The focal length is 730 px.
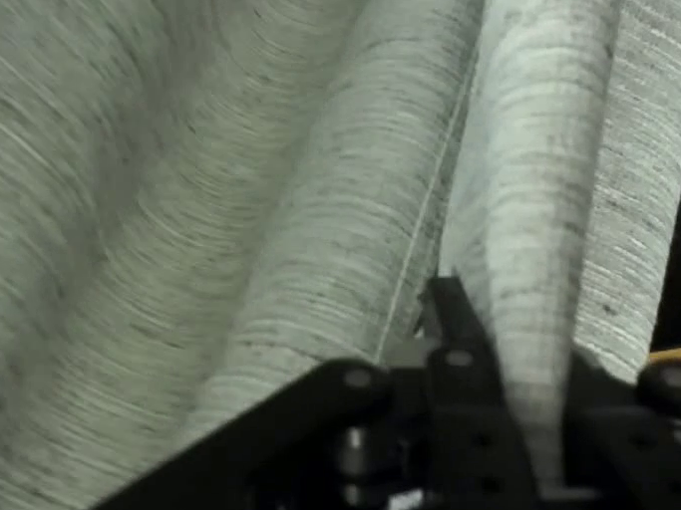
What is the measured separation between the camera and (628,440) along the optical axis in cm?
9.8

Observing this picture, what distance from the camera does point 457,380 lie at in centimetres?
12.2

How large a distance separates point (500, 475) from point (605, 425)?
20 millimetres

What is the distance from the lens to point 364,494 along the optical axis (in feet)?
0.408

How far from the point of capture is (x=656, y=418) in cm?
10.4

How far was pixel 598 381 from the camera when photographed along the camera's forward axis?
0.402 ft

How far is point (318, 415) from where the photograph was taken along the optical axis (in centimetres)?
11.0

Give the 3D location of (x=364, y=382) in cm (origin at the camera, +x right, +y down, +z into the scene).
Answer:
(0.4, 2.1, 11.9)

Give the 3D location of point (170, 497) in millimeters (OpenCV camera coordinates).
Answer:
(-22, 31, 94)

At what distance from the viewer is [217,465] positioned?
10.0 centimetres

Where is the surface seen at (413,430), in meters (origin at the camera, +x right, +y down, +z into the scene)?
(0.012, 0.029, 0.124)

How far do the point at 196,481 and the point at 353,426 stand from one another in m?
0.028

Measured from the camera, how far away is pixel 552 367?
0.413 ft

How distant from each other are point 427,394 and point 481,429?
18 mm

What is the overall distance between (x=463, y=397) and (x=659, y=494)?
3.3cm

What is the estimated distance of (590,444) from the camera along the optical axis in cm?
9.9
